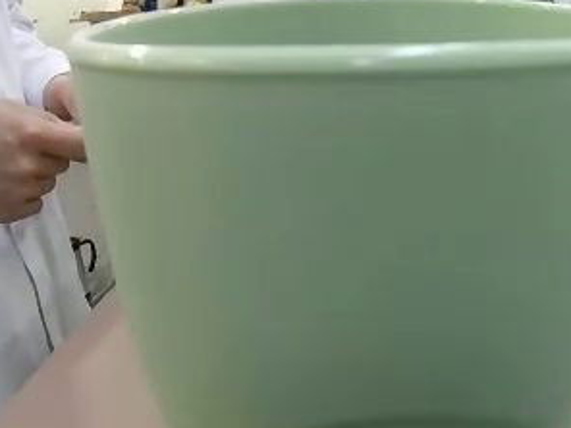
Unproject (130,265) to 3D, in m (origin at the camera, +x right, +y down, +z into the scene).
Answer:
(-0.018, 0.006, 0.080)

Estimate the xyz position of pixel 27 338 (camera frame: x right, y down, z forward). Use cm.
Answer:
(-22.0, 10.2, 56.2)

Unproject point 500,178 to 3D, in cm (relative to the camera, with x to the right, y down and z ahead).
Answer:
(2.0, -0.3, 6.3)

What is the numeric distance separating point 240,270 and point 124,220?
0.02 metres

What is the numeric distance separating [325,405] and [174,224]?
0.03 metres

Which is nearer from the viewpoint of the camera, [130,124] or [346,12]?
[130,124]

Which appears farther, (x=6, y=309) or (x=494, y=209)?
(x=6, y=309)

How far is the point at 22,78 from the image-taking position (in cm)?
61.5

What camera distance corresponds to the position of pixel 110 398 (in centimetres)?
30.2

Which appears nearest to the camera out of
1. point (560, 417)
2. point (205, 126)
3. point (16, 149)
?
point (205, 126)

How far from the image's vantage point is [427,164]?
0.06m

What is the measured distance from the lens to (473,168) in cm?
6.3

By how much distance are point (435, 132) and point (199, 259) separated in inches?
1.07

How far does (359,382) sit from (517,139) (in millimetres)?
31

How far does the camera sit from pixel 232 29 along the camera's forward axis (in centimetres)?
11.0

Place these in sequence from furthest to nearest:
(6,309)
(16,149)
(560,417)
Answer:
(6,309), (16,149), (560,417)

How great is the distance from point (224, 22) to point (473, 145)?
2.35 inches

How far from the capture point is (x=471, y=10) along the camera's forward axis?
0.11 meters

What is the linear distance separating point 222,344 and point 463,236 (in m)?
0.03

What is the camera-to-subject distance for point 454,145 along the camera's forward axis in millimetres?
61

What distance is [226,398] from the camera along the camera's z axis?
79 mm

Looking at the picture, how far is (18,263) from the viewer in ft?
1.85

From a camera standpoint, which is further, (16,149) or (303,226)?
(16,149)
